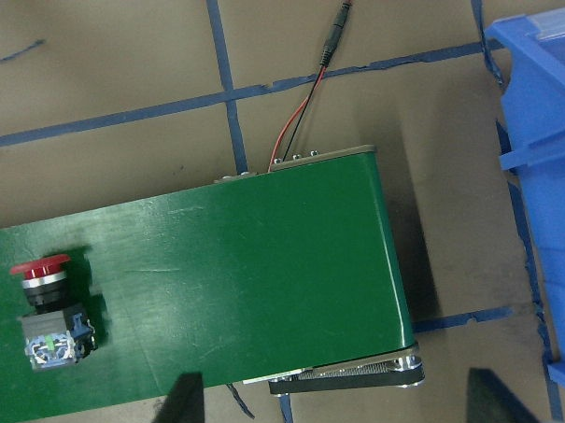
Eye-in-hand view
How far in front of the tool tip does the red-capped button sit along the tool axis, ignoring sideways offset (cm)? -> ~15.6 centimetres
What's the remaining forward stroke to the blue plastic bin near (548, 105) (cm)? -> ~15.5 centimetres
How far must the arm move sideways so the gripper is aligned with the red-capped button (cm)? -> left: 19.9 centimetres
Which horizontal and vertical shift centers the end effector on the blue plastic bin (cm)? -> right: 15.9 centimetres, then up: 12.4 centimetres
